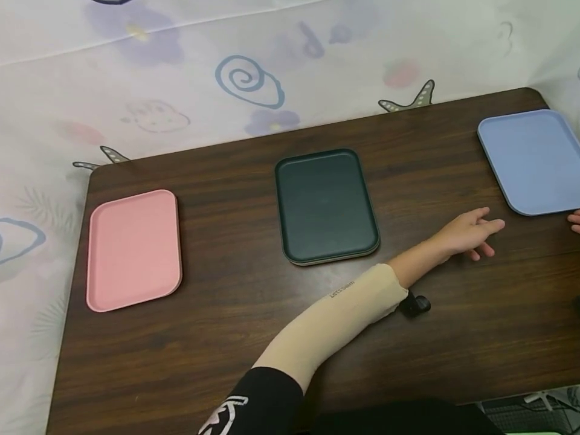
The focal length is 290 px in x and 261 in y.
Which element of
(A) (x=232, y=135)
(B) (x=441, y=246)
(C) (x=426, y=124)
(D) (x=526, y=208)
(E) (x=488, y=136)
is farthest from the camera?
(A) (x=232, y=135)

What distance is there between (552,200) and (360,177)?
0.344m

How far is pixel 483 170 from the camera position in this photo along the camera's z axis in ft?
1.715

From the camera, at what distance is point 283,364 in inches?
13.22

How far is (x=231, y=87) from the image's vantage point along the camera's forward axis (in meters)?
0.534

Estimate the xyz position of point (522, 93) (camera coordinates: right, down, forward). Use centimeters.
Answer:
(51.2, -30.5, 57.5)

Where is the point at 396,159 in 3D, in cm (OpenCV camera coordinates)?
(21.7, -13.2, 56.8)

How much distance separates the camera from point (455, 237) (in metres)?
0.380

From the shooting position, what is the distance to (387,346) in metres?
0.441

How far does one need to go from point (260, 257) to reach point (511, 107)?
0.637 m

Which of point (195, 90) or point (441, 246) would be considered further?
point (195, 90)

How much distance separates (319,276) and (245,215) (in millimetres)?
205

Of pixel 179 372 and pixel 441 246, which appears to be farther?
pixel 179 372

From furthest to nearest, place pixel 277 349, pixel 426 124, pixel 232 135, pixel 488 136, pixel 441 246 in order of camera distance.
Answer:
pixel 232 135
pixel 426 124
pixel 488 136
pixel 441 246
pixel 277 349

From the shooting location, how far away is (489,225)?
15.35 inches

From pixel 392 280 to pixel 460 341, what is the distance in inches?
7.54

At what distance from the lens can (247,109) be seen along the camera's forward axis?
1.934 ft

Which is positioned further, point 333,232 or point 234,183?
point 234,183

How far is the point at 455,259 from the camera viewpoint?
1.535 ft

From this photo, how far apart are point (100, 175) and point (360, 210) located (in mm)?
595

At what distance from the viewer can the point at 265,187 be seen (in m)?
0.613

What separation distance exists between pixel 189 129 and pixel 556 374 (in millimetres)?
800

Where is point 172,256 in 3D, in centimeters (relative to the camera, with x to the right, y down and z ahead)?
(-21.0, 8.0, 56.7)
